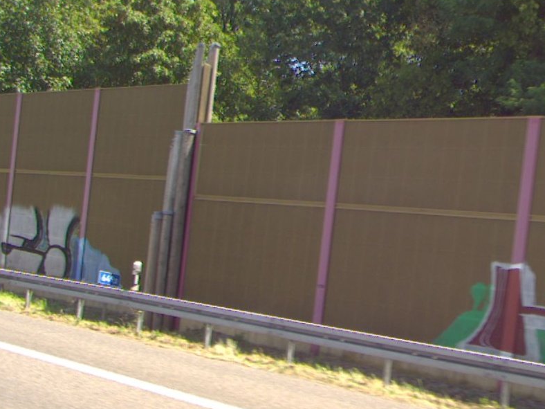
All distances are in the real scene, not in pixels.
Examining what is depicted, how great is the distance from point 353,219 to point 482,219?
271cm

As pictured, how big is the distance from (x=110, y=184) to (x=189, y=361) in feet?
34.9

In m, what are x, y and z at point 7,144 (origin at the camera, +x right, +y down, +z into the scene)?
(-8.38, -1.77, 24.35)

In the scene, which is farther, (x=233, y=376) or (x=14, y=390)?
(x=233, y=376)

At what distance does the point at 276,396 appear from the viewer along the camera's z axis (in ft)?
28.6

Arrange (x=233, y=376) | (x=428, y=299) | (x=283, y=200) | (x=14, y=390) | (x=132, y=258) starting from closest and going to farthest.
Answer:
(x=14, y=390) → (x=233, y=376) → (x=428, y=299) → (x=283, y=200) → (x=132, y=258)

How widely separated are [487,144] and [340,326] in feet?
14.2

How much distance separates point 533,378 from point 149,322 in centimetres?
966

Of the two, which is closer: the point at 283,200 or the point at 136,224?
the point at 283,200

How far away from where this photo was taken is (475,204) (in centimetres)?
1147

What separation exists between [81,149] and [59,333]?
964cm

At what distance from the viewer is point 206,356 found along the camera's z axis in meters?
11.7

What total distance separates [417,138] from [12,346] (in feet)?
24.2

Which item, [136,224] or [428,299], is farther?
[136,224]

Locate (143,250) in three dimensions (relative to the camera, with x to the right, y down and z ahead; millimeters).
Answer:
(-3424, 1231, 19463)

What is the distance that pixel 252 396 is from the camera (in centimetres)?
844

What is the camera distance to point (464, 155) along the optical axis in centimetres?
1179

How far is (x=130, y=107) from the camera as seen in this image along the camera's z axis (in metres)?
20.5

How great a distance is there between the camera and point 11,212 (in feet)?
78.3

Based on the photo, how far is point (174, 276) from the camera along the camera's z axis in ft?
52.4

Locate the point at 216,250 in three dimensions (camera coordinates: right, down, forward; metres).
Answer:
(-1.19, 0.99, 15.48)

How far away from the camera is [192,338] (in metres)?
14.7

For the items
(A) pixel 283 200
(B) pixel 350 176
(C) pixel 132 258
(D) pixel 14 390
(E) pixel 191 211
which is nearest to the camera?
(D) pixel 14 390
